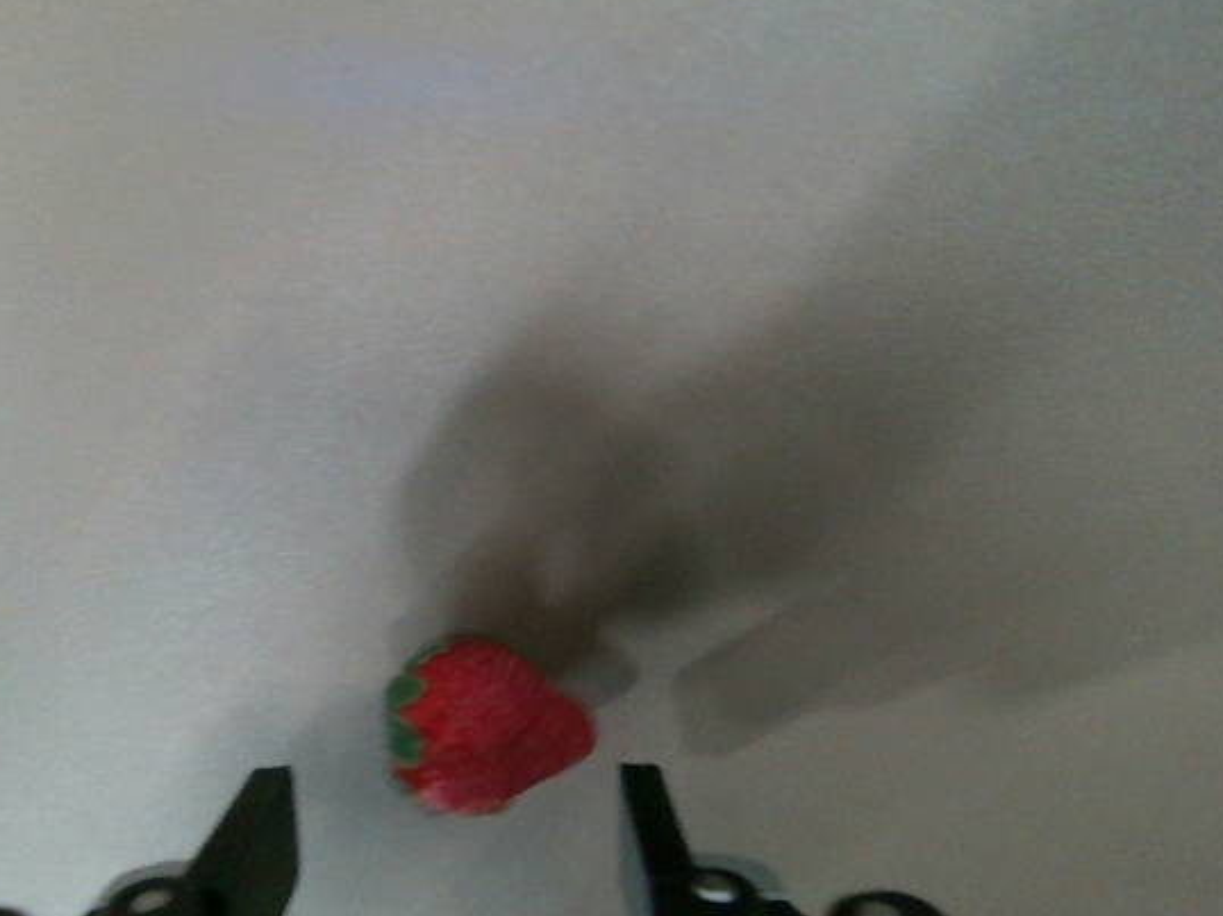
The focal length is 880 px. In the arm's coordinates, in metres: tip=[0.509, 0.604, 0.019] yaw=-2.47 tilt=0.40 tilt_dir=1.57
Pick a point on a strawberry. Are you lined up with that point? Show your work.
Strawberry: at (489, 726)
Going straight down, the gripper lands at: (457, 803)
Offset right in the picture ≈ 0.006 m
Offset up in the picture ≈ 0.017 m
Picture right, in the arm's axes = (cos(yaw), sin(yaw)) = (cos(-2.47), sin(-2.47)) = (-0.783, -0.622)
Picture up, in the arm's axes = (-sin(yaw), cos(yaw)) = (0.622, -0.783)
Move = offset right · picture right + offset up · picture up = 0.006 · (-0.783, -0.622) + 0.017 · (0.622, -0.783) = (0.006, -0.017) m
Target = tip + move = (0.509, 0.604) + (0.006, -0.017) = (0.515, 0.587) m
Distance to move = √(0.006² + (-0.017)²) = 0.018 m
Lined up (within 0.02 m)? 0.018 < 0.02, so yes
